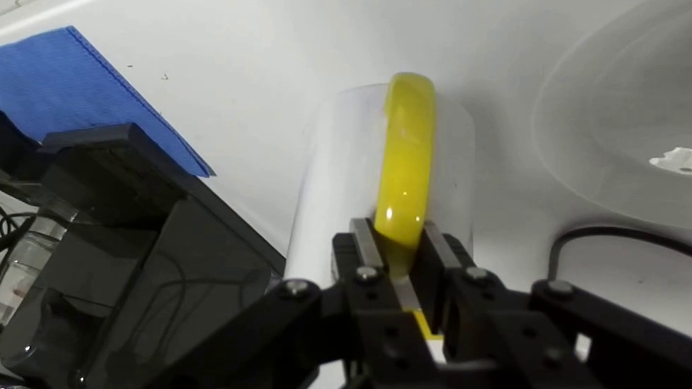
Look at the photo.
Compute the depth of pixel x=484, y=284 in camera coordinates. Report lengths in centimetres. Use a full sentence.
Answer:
The distance from the camera to pixel x=484, y=284 is 12.8 centimeters.
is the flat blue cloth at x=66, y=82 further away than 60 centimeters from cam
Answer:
No
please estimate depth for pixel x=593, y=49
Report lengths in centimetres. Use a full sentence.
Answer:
The camera's distance to pixel x=593, y=49 comes out to 23.8 centimeters.
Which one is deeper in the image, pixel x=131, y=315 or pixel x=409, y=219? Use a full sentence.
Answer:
Depth comparison of pixel x=409, y=219 and pixel x=131, y=315: the farther is pixel x=131, y=315.
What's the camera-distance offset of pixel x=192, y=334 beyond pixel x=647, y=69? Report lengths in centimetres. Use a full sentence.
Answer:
With pixel x=647, y=69 set to zero depth, pixel x=192, y=334 sits at 26.7 centimeters.
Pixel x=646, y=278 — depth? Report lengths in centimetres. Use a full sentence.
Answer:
Pixel x=646, y=278 is at a depth of 42.4 centimeters.
